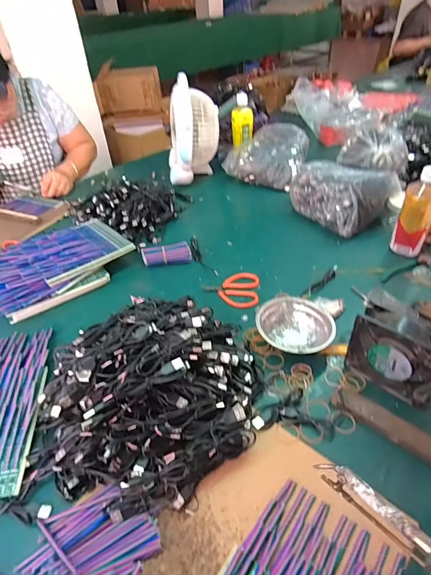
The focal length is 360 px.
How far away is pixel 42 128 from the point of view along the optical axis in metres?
1.097

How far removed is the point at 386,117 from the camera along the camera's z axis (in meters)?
1.337

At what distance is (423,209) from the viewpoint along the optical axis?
707 mm

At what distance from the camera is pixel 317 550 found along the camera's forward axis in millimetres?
385

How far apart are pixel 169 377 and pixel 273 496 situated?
190 millimetres

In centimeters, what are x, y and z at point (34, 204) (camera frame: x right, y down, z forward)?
(-52.6, -24.2, 104.0)

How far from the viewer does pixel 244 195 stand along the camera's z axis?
105.6 cm

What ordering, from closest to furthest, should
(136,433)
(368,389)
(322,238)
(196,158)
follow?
1. (136,433)
2. (368,389)
3. (322,238)
4. (196,158)

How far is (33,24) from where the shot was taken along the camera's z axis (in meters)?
1.818

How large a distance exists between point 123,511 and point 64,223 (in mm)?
767

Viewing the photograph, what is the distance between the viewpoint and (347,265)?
2.508 ft

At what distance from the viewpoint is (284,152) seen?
1031mm

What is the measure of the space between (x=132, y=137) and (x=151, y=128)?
135 millimetres

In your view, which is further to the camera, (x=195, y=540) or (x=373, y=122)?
(x=373, y=122)

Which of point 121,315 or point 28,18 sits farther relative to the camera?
point 28,18

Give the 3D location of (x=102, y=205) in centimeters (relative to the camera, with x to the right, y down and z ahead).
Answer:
(-27.9, -20.3, 88.6)

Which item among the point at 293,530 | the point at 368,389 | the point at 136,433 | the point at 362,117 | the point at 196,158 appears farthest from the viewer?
the point at 362,117

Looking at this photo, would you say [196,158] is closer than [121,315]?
No

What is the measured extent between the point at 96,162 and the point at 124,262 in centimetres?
176.8

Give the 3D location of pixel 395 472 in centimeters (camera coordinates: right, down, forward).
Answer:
(22.4, 23.1, 44.6)

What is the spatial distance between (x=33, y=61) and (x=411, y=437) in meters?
2.341

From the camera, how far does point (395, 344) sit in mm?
487

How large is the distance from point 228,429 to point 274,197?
0.741 m
